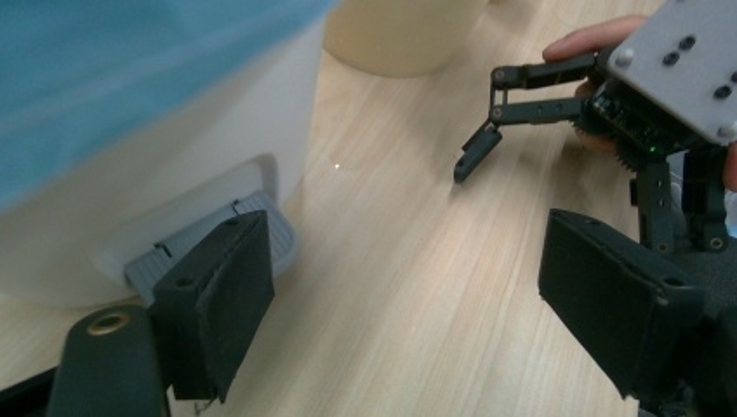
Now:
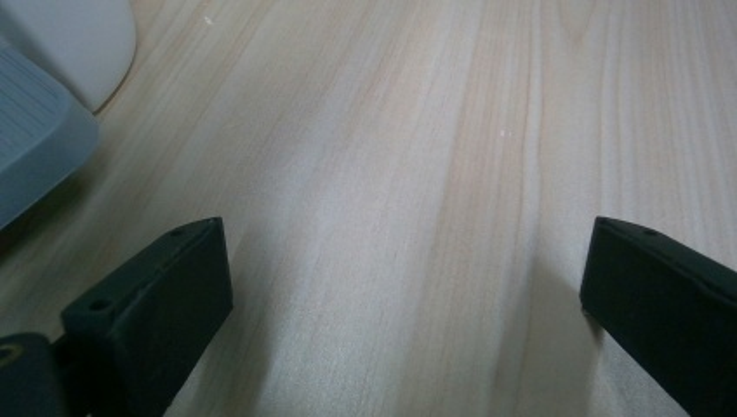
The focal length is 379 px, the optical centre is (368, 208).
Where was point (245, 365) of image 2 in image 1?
[338, 385]
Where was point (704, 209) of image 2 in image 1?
[585, 362]
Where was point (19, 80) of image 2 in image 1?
[272, 218]
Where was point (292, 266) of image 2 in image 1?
[368, 337]
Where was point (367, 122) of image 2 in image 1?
[421, 260]
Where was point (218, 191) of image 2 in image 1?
[334, 282]
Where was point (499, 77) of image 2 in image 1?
[500, 250]
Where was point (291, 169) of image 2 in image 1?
[375, 279]
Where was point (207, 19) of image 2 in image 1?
[339, 161]
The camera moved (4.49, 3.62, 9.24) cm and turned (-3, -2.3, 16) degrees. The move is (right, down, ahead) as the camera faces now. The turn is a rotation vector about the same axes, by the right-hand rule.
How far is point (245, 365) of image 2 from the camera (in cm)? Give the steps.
Match in image 1: (338, 385)
Lens distortion: small
Without the rotation = (338, 385) rotated by (3, 2.3, -16) degrees = (400, 361)
Disparity in x = 400 - 245 = 155 px
Pixels from centre = 400 - 368 = 32 px
Depth = (focal length * move right - pixels from centre * move ahead) / disparity = (379 * 4.49 - 32 * 9.24) / 155 = (1701.71 - 295.68) / 155 = 1406.03 / 155 = 9.1 cm
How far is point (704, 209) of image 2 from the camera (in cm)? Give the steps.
Match in image 1: (585, 362)
Lens distortion: small
Without the rotation = (585, 362) rotated by (3, 2.3, -16) degrees = (634, 275)
Disparity in x = 634 - 704 = -70 px
Pixels from centre = 634 - 368 = 266 px
Depth = (focal length * move right - pixels from centre * move ahead) / disparity = (379 * 4.49 - 266 * 9.24) / (-70) = (1701.71 - 2457.84) / (-70) = -756.13 / (-70) = 10.8 cm
